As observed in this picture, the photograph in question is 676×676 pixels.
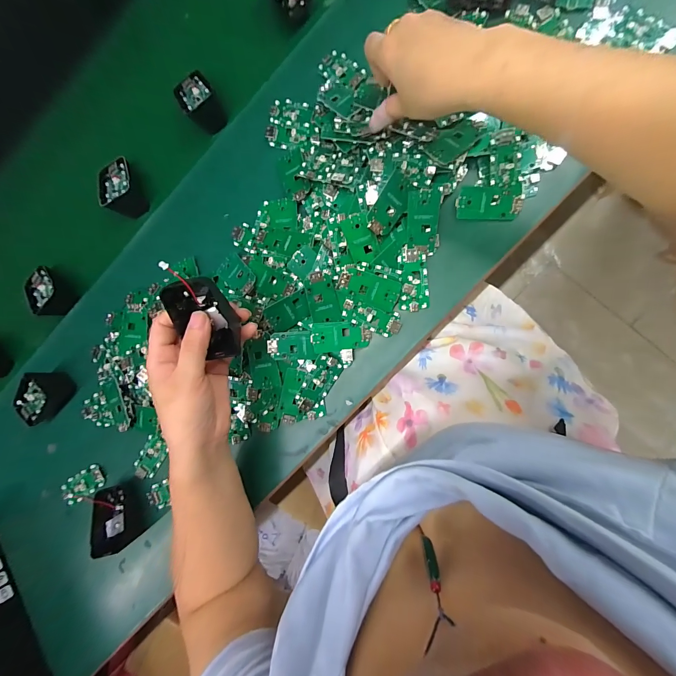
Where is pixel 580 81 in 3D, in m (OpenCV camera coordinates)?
(0.143, -0.152, 0.189)

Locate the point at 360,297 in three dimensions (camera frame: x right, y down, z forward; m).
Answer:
(0.024, -0.043, 0.337)

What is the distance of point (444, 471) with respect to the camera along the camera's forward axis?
202 mm

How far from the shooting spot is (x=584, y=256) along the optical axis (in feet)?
3.23

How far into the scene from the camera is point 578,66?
187mm

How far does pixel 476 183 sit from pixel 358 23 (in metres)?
0.24

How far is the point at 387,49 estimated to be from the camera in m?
0.25

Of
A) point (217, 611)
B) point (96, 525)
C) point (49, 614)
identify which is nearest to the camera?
point (217, 611)

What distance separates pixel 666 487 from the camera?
5.63 inches

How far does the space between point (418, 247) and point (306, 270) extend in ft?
0.40

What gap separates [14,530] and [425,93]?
68.2cm

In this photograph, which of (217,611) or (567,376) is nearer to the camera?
(217,611)

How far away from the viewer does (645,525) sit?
14.0cm

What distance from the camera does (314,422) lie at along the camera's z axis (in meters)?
0.36

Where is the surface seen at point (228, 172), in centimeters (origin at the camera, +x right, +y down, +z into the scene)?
(-13.4, -20.2, 39.0)

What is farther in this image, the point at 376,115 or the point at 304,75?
the point at 304,75

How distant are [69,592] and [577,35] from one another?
2.861 feet

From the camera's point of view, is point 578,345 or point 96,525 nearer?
point 96,525

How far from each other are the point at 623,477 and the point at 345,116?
0.38 meters

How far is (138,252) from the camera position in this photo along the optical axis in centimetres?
38.8

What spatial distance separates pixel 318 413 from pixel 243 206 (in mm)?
260

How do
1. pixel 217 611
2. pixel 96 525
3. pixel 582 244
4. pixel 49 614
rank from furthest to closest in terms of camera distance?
pixel 582 244 → pixel 49 614 → pixel 96 525 → pixel 217 611

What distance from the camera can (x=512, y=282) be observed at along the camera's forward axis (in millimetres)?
1028
